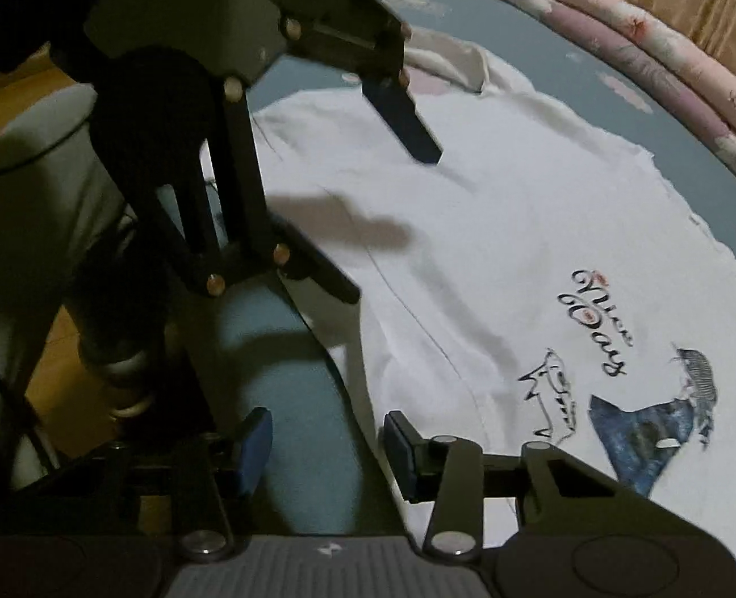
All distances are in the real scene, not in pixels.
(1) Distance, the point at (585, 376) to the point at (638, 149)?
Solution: 16.3 inches
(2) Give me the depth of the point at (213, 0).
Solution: 4.5 inches
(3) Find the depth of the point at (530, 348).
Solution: 8.8 inches
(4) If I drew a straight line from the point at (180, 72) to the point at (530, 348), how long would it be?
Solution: 8.3 inches
